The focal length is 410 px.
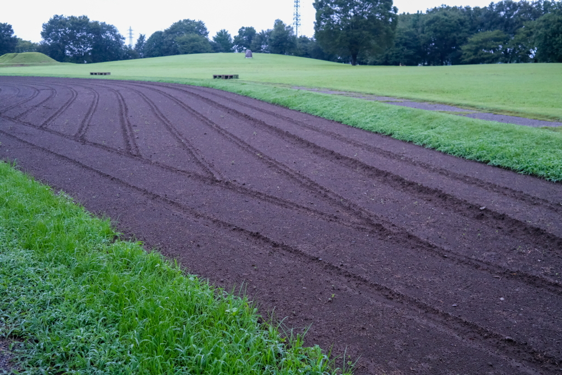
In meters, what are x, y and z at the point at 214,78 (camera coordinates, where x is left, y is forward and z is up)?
(4.82, 29.77, 7.89)

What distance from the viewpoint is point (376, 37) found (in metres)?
64.0

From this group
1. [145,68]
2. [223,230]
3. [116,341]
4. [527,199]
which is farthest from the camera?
[145,68]

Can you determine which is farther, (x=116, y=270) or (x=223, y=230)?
(x=223, y=230)

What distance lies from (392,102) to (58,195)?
12.6m

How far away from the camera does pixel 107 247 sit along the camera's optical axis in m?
4.25

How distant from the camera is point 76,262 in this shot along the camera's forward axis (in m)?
3.89

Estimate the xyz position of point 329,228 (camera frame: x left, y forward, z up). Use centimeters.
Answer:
(-61, 522, -52)

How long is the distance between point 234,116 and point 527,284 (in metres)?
10.5

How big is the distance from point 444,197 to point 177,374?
4.93m

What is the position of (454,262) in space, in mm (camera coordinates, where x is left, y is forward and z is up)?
(-1855, 4398, -797)

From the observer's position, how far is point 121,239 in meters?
4.73

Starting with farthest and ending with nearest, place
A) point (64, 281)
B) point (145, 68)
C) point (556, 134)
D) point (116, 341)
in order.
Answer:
1. point (145, 68)
2. point (556, 134)
3. point (64, 281)
4. point (116, 341)

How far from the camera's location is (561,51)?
5312 cm

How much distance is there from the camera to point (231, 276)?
4066 millimetres

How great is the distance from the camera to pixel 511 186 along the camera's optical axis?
262 inches

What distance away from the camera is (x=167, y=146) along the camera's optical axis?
371 inches

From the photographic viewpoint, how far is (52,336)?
9.55 ft

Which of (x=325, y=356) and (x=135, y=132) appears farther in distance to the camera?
(x=135, y=132)

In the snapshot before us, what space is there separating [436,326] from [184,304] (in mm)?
2047

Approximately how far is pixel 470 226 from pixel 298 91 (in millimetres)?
12999

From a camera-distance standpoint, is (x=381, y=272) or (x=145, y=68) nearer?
(x=381, y=272)

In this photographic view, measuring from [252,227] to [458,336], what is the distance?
274cm
